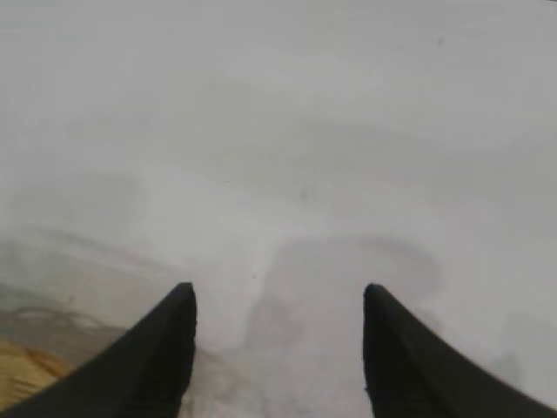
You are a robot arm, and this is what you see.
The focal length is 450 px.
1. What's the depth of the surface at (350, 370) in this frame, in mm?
It's 241mm away.
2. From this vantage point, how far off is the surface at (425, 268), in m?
0.249m.
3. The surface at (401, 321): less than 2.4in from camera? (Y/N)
N.
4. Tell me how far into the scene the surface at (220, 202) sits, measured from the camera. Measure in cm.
27.8cm, roughly.
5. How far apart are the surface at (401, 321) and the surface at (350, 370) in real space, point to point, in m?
Approximately 0.157m.
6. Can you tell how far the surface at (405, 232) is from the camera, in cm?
The camera is 25.6cm from the surface at (405, 232).
